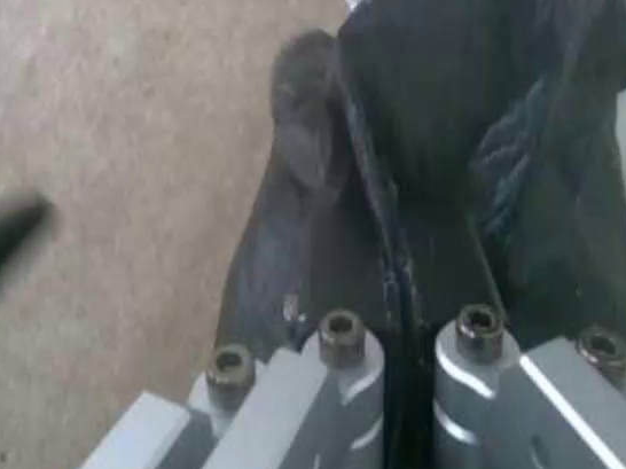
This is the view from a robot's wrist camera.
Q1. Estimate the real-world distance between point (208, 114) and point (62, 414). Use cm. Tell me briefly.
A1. Estimated: 25.9 cm.

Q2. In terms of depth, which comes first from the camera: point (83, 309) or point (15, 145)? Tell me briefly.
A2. I'd say point (83, 309).

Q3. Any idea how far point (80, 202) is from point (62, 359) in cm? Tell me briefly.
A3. Just about 12.7 cm.

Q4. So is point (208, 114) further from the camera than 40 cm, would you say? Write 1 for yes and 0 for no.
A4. 1

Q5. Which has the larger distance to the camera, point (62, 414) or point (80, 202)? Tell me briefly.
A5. Farther: point (80, 202)

